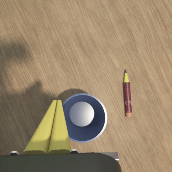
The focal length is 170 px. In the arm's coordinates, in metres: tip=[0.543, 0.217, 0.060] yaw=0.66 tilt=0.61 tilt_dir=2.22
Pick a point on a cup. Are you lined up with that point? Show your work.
Cup: at (84, 117)
Going straight down, the gripper lands at: (67, 101)
Error right in the picture ≈ 0.032 m
Error up in the picture ≈ -0.037 m
Picture right, in the arm's axes = (cos(yaw), sin(yaw)) = (cos(0.66), sin(0.66)) = (0.790, 0.613)
Picture up, in the arm's axes = (-sin(yaw), cos(yaw)) = (-0.613, 0.790)
Move = error right × picture right + error up × picture up = 0.032 × (0.790, 0.613) + (-0.037) × (-0.613, 0.790) = (0.048, -0.010) m
New position = tip + move = (0.543, 0.217) + (0.048, -0.010) = (0.591, 0.207) m
Length of the move = √(0.048² + (-0.010)²) = 0.049 m
Lined up (within 0.02 m)? 0.049 ≥ 0.02, so no
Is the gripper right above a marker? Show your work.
Marker: at (127, 96)
Going straight down, the gripper lands at: (67, 101)
Error right in the picture ≈ 0.129 m
Error up in the picture ≈ 0.008 m
Picture right, in the arm's axes = (cos(yaw), sin(yaw)) = (cos(0.66), sin(0.66)) = (0.790, 0.613)
Picture up, in the arm's axes = (-sin(yaw), cos(yaw)) = (-0.613, 0.790)
Move = error right × picture right + error up × picture up = 0.129 × (0.790, 0.613) + 0.008 × (-0.613, 0.790) = (0.097, 0.085) m
New position = tip + move = (0.543, 0.217) + (0.097, 0.085) = (0.640, 0.302) m
Length of the move = √(0.097² + 0.085²) = 0.129 m
Lined up (within 0.02 m)? 0.129 ≥ 0.02, so no
